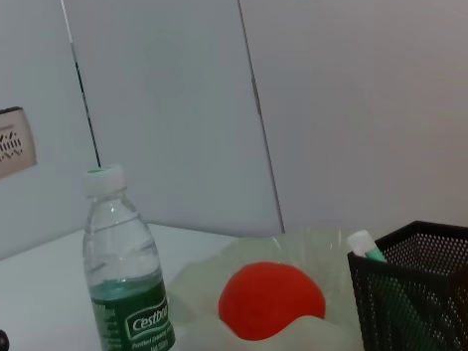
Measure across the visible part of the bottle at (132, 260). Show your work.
Real span: about 5.8 cm
Endpoints: (85, 270), (158, 255)
Apparent span = sqrt((158 - 85)^2 + (270 - 255)^2) = 75 px
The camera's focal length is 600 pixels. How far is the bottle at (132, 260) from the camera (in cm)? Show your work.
Distance = focal length * real span / apparent span = 600 * 5.8 / 75 = 46.4 cm
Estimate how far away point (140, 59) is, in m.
0.909
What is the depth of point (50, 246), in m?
0.977
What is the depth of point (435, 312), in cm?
33.0
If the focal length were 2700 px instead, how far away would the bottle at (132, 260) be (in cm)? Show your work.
Distance = focal length * real span / apparent span = 2700 * 5.8 / 75 = 208.8 cm
